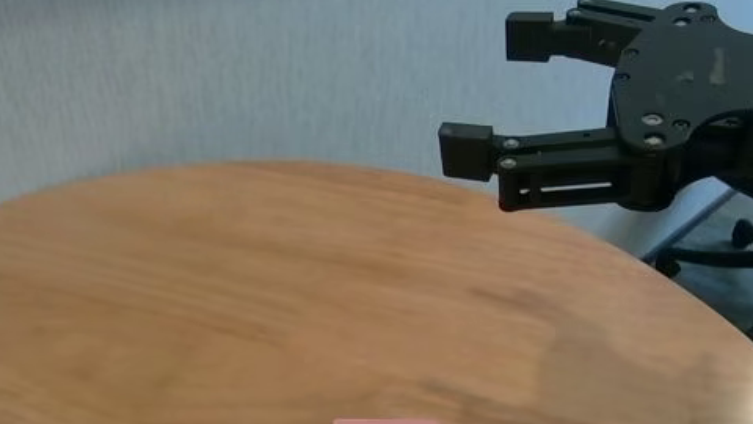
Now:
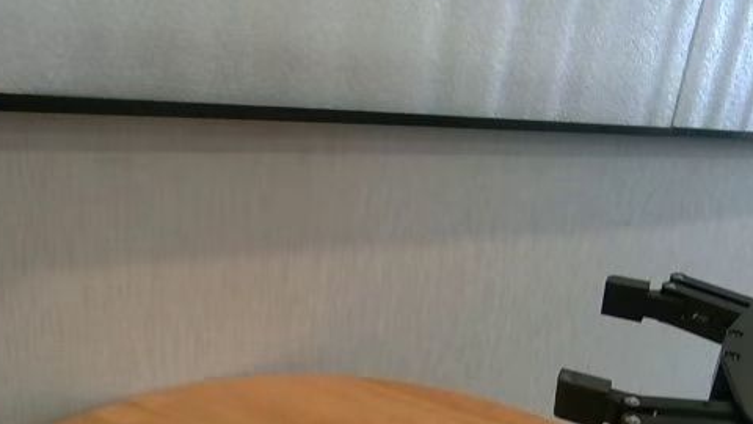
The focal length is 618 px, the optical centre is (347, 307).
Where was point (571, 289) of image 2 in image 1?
[459, 37]
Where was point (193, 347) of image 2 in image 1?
[11, 150]
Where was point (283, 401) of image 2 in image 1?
[138, 200]
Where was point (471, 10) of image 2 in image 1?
out of view
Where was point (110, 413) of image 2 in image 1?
out of view
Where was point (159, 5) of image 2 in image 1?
out of view
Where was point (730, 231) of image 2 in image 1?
out of view
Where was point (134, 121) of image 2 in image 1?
out of view
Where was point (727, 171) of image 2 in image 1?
out of view
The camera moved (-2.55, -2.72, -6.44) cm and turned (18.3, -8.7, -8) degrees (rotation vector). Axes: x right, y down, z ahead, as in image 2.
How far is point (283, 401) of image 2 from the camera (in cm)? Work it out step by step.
Match in image 1: (138, 200)
Lens distortion: small
Without the rotation = (138, 200) rotated by (-18.3, 8.7, 8) degrees = (243, 379)
Shift in x = 243 - 283 = -40 px
Pixels from centre = 243 - 347 = -104 px
Depth = (focal length × move right - pixels from centre × move ahead) / shift = (618 × (-2.55) - (-104) × (-6.44)) / (-40) = (-1575.9 - 669.76) / (-40) = -2245.66 / (-40) = 56.1 cm
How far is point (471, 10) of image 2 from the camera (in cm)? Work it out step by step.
Match in image 1: out of view, so can't triangulate
Estimated depth ≈ 55.8 cm
